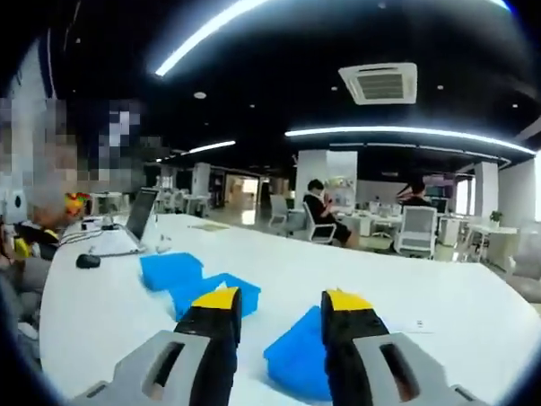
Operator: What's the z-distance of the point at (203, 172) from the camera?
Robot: 4.98 m from the camera.
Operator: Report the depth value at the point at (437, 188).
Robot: Looks like 1.98 m.
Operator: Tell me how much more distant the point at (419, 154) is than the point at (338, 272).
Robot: Close to 3.15 m.
